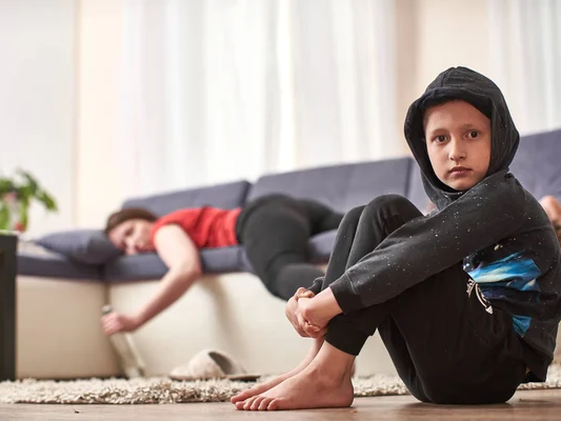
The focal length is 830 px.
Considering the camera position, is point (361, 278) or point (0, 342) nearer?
point (361, 278)

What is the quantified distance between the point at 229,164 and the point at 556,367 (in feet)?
8.29

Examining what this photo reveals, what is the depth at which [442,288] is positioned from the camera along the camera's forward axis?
119 cm

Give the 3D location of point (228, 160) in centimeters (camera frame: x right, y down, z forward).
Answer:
(-27, -27, 442)

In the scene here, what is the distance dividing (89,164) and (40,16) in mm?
957

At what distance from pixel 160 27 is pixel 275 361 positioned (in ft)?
8.47

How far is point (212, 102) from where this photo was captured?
4522 millimetres

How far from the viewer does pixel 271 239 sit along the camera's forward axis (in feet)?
8.55

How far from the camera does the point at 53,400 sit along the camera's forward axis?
1639 millimetres

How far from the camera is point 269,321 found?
2816 millimetres

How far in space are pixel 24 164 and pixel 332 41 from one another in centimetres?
193

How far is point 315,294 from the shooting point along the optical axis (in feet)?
4.39

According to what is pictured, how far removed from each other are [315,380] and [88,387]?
776 mm

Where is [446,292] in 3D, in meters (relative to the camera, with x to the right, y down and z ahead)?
(0.24, 0.12, 1.19)

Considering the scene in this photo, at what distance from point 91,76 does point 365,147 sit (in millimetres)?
1916

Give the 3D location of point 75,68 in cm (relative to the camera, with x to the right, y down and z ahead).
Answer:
(-125, -87, 507)

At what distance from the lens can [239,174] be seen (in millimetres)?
4378

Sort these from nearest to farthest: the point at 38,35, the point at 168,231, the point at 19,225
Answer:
the point at 168,231 → the point at 19,225 → the point at 38,35

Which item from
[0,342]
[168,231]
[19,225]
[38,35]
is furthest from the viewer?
[38,35]

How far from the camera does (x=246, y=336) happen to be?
2.86m

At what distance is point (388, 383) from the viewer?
184 centimetres

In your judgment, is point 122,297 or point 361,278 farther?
point 122,297

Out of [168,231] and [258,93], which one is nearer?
[168,231]
